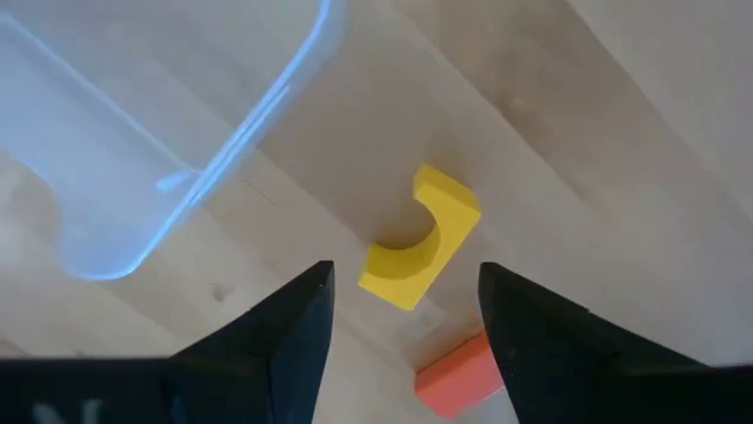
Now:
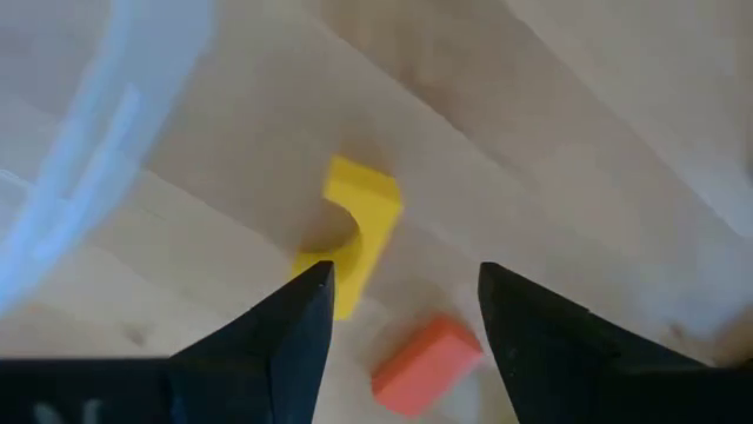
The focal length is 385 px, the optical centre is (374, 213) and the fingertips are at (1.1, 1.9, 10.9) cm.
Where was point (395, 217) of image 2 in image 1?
[474, 224]
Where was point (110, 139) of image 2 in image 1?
[240, 122]
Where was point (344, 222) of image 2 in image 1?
[425, 222]
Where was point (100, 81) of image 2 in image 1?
[243, 72]
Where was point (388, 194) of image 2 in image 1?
[470, 203]
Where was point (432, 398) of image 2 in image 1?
[471, 405]
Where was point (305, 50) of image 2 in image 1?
[411, 63]
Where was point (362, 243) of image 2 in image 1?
[439, 243]
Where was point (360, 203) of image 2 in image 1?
[443, 207]
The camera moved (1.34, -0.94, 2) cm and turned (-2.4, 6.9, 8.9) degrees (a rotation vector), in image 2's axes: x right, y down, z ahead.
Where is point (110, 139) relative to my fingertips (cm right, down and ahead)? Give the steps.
Match in image 1: (240, 122)
Lens distortion: small
Without the rotation = (240, 122) rotated by (2.4, -6.9, -8.9) degrees = (169, 127)
Parallax in x = 169 - 110 = 59 px
Pixels from centre = 169 - 374 = -205 px
Depth = (focal length * move right - pixels from centre * move ahead) / parallax = (385 * 1.34 - (-205) * 2) / 59 = (515.9 - (-410)) / 59 = 925.9 / 59 = 15.7 cm
Right of the camera ≈ -11.0 cm
Down from the camera ≈ -3.1 cm
From the fingertips = (right, down, depth) - fingertips = (-11.0, -3.1, 15.7) - (1.1, 1.9, 10.9) = (-12.1, -5.0, 4.8) cm
Would closing now pinch that exact spot? no
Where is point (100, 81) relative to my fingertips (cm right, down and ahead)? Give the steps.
Match in image 1: (243, 72)
Lens distortion: small
Without the rotation = (243, 72) rotated by (2.4, -6.9, -8.9) degrees = (163, 73)
Parallax in x = 163 - 100 = 63 px
Pixels from centre = 163 - 374 = -211 px
Depth = (focal length * move right - pixels from centre * move ahead) / parallax = (385 * 1.34 - (-211) * 2) / 63 = (515.9 - (-422)) / 63 = 937.9 / 63 = 14.9 cm
Right of the camera ≈ -10.8 cm
Down from the camera ≈ -5.2 cm
From the fingertips = (right, down, depth) - fingertips = (-10.8, -5.2, 14.9) - (1.1, 1.9, 10.9) = (-11.9, -7.1, 4.0) cm
Would closing now pinch that exact spot? no
